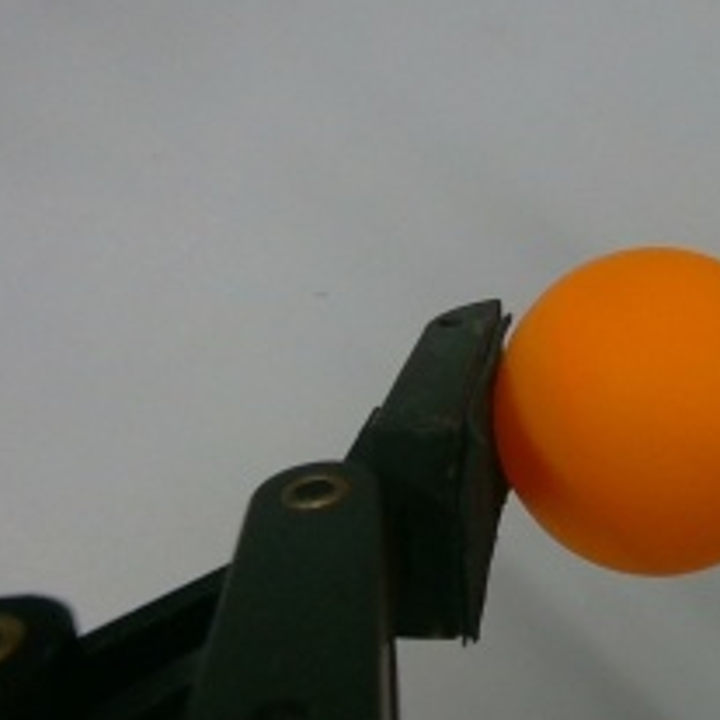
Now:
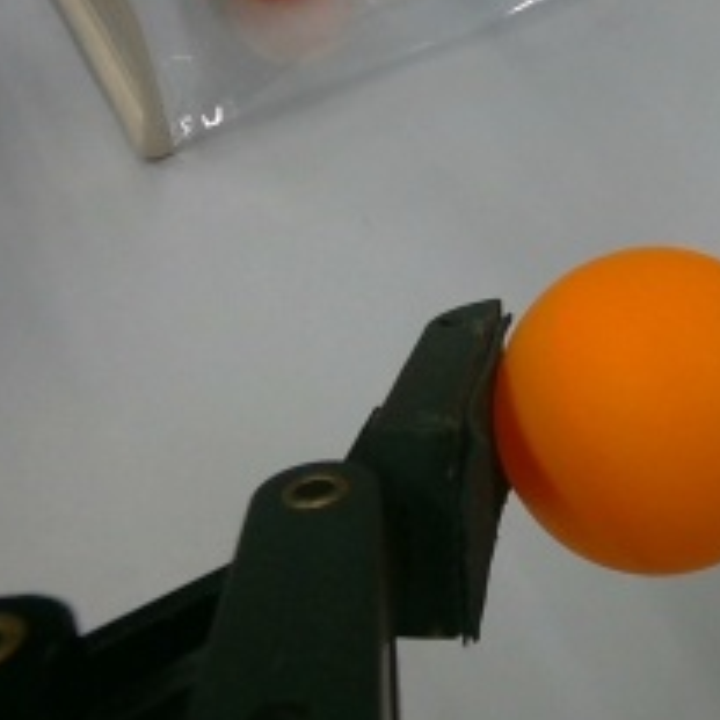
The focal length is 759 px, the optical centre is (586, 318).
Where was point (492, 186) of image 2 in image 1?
out of view
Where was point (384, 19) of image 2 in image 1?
out of view
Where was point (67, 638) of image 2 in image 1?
on the gripper
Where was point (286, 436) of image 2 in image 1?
out of view
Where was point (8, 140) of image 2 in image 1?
out of view
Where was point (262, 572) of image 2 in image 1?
on the gripper
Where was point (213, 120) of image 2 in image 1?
out of view
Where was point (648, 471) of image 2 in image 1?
moved
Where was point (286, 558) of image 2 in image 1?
on the gripper
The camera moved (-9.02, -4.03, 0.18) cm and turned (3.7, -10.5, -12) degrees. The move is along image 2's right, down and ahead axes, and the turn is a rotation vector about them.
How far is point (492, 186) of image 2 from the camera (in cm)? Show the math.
Match in image 1: out of view, so can't triangulate
Depth ≈ 24.5 cm
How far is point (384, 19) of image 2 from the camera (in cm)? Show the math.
Match in image 1: out of view, so can't triangulate
Depth ≈ 28.0 cm
